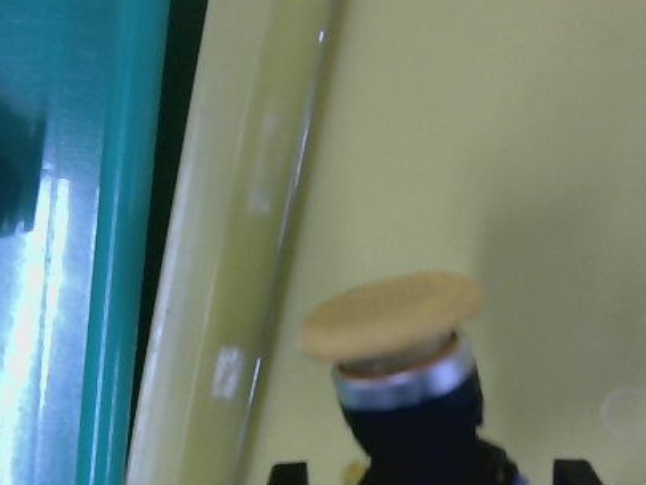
Does pixel (x=329, y=222) sit beyond the 30 cm mark from the camera? Reply YES or NO.
Answer:
NO
From where this photo was taken, how far away is pixel (x=192, y=442)?
Answer:
20.0 cm
Distance of pixel (x=377, y=334) from the lens?
Answer:
13.4 cm
dist pixel (x=348, y=370) to pixel (x=315, y=447)?
Answer:
9.1 cm
